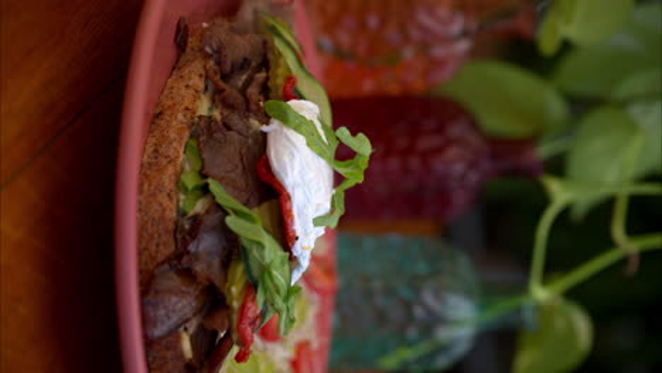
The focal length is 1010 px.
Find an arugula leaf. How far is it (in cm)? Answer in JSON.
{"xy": [260, 259], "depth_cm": 44.4}
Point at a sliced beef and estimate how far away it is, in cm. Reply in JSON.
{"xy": [234, 157], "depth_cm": 45.4}
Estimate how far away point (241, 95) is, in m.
0.476
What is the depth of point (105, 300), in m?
0.440
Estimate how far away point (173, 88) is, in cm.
44.0
